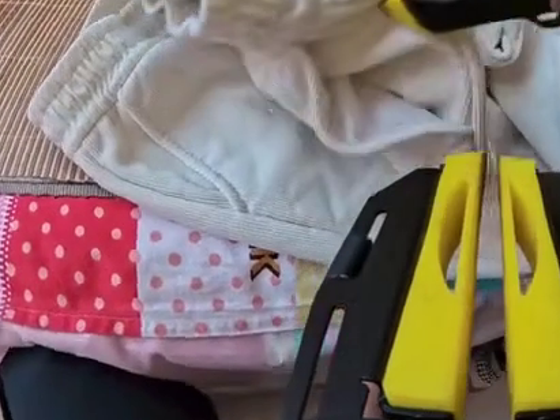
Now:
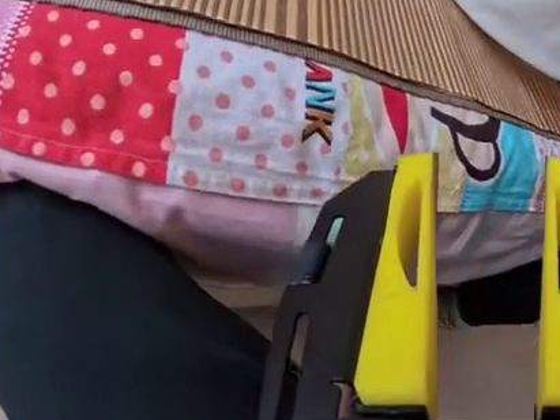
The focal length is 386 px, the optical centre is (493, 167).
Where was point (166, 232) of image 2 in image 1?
[155, 370]
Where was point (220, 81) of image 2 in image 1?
[170, 241]
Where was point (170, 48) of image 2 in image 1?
[127, 220]
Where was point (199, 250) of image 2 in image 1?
[188, 376]
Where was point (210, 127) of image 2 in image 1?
[169, 283]
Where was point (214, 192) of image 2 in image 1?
[183, 337]
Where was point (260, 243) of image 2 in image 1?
[236, 369]
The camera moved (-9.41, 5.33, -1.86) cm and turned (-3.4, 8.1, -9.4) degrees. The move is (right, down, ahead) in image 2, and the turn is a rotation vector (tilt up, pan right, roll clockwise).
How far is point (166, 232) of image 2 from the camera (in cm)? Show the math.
In image 1: (155, 370)
Lens distortion: too large to triangulate
Depth ≈ 17.6 cm
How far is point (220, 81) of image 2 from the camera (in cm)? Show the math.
In image 1: (170, 241)
Lens distortion: too large to triangulate
Depth ≈ 20.0 cm
